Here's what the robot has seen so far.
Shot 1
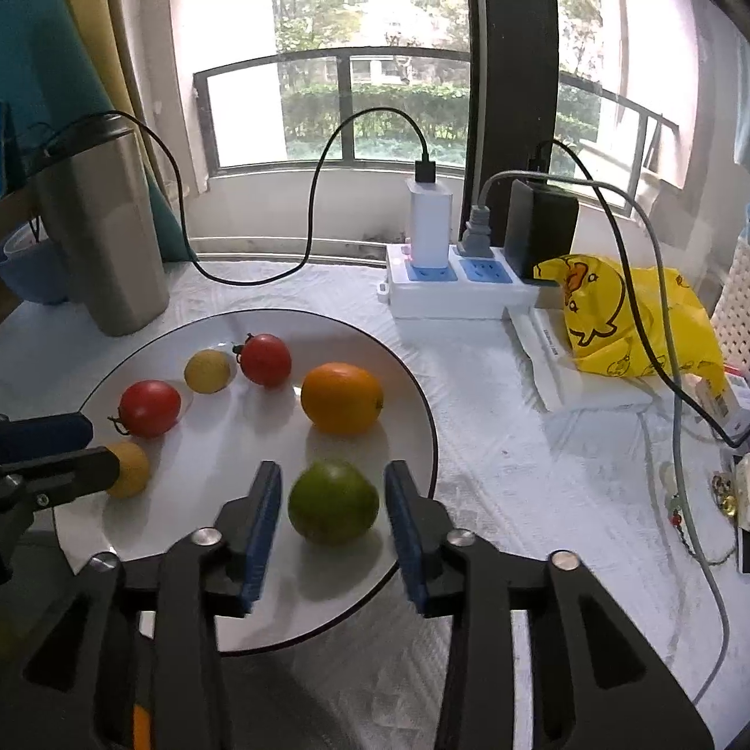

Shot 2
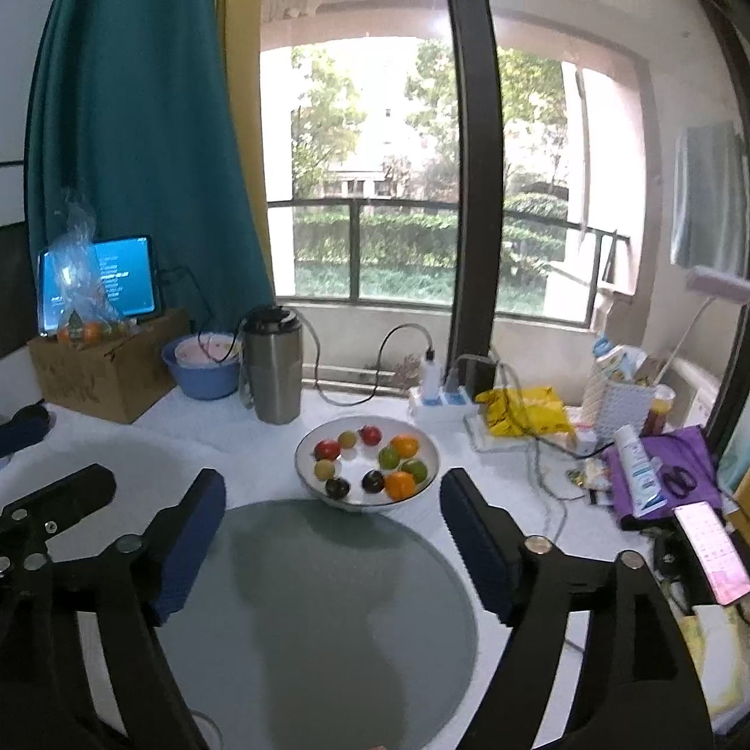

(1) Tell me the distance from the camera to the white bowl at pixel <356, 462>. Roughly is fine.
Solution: Approximately 450 mm.
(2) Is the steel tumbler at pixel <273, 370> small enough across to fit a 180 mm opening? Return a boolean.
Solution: True
